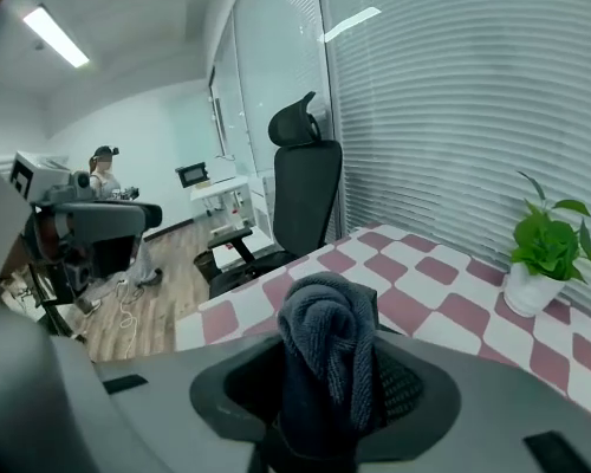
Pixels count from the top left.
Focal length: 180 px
Q1. Find the distance between the cloth at (328, 326) and the camera. (in inches)
A1. approximately 3.1 inches

